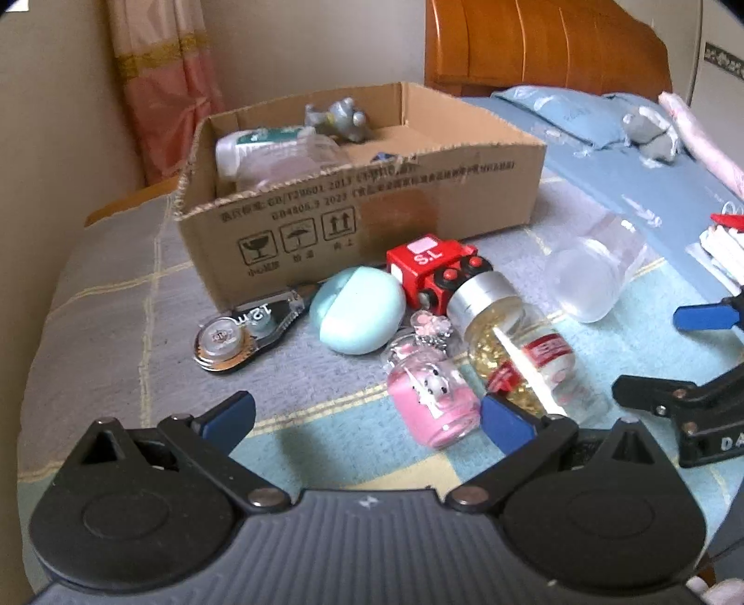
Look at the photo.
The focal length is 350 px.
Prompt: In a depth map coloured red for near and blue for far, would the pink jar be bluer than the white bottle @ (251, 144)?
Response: no

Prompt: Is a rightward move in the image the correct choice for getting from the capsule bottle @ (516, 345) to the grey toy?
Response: no

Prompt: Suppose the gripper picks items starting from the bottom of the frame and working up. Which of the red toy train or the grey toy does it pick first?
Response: the red toy train

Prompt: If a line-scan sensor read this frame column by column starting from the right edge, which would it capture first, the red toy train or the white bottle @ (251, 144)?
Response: the red toy train

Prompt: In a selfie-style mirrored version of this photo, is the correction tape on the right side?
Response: yes

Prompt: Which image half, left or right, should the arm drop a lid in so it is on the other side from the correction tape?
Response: right

